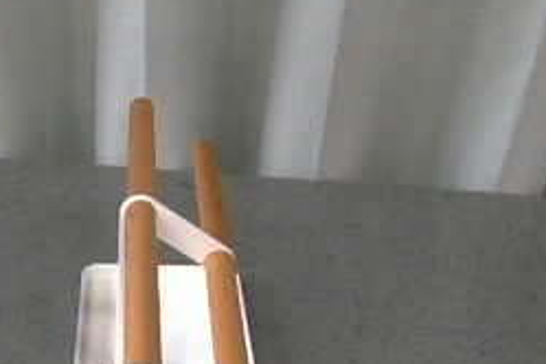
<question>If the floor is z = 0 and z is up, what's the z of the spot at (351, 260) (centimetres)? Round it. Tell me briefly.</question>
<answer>The spot at (351, 260) is 0 cm above the floor.</answer>
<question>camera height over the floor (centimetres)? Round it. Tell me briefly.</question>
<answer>The camera is 35 cm above the floor.</answer>
